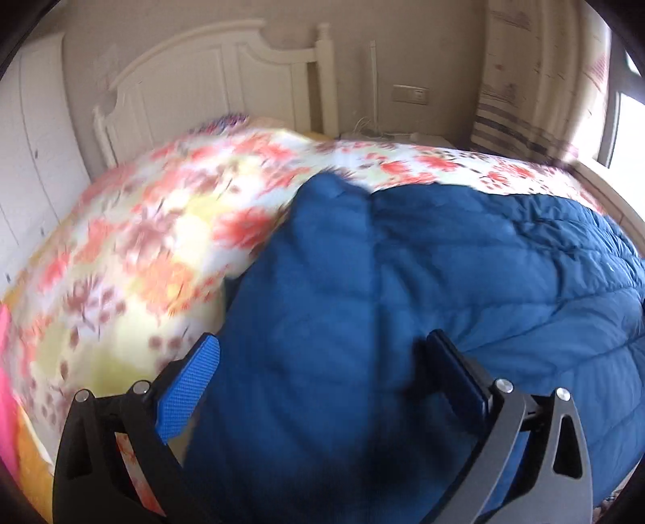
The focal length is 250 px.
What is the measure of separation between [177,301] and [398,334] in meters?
0.18

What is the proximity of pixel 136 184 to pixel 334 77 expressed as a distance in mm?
972

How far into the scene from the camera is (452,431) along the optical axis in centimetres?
7.6

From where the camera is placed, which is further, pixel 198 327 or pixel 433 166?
pixel 433 166

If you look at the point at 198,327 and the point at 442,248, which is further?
the point at 198,327

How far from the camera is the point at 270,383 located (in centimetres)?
9.8

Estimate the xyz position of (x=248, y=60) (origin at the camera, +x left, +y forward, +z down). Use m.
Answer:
(0.337, 0.817, -0.937)

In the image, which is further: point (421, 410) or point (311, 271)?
point (311, 271)

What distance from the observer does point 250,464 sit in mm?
73

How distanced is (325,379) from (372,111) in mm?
1196

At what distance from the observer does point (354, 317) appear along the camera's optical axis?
12.1 cm

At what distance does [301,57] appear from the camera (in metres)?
0.81

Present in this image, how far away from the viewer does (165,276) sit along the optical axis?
0.20 meters

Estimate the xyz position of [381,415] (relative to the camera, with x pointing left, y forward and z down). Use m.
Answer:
(-0.025, 0.089, 0.063)

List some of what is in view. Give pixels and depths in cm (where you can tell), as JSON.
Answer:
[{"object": "floral cover", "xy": [141, 242], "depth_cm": 20.8}, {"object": "blue quilted jacket", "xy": [403, 282], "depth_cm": 13.6}, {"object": "white wardrobe", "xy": [32, 161]}, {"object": "striped curtain", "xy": [532, 101]}, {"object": "white headboard", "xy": [210, 85], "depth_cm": 89.3}]

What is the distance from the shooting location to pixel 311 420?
0.09 metres

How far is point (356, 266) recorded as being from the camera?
14.5cm

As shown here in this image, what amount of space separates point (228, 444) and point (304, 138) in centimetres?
53.8
